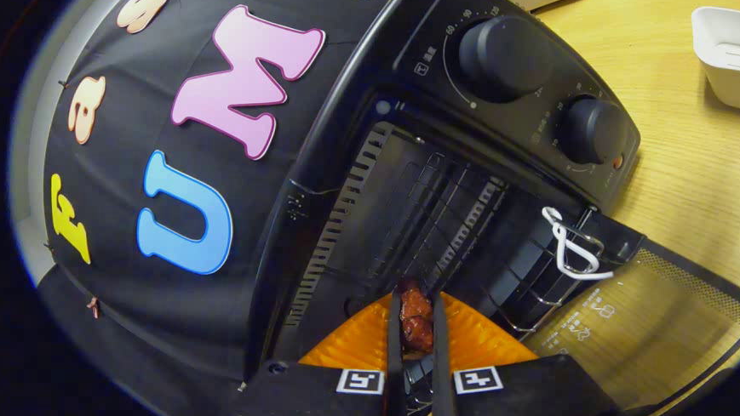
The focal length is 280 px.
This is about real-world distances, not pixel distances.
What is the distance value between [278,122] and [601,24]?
62.8 centimetres

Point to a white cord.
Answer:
[571, 248]

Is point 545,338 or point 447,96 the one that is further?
point 545,338

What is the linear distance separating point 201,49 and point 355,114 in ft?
2.392

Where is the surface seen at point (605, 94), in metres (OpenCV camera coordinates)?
(0.114, -0.062, 0.089)

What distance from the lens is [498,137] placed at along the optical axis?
94 millimetres

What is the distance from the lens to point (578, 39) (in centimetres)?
19.7

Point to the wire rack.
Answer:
(439, 223)

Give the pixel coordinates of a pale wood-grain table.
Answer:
(678, 146)

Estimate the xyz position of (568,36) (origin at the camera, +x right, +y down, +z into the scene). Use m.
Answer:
(0.240, -0.245, 0.215)

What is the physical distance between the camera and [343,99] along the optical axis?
0.086 m

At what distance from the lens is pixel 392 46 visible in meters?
0.079

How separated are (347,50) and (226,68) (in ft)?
0.979

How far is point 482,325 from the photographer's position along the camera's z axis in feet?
0.324

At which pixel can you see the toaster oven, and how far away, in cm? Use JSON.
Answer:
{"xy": [405, 121], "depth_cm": 9.2}

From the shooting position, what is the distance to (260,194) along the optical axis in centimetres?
62.0

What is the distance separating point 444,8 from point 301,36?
61.5cm

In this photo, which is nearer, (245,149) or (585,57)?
(585,57)

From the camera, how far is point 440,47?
0.258ft

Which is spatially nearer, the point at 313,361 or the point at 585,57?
the point at 313,361

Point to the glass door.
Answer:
(652, 325)

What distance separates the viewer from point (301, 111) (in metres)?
0.578
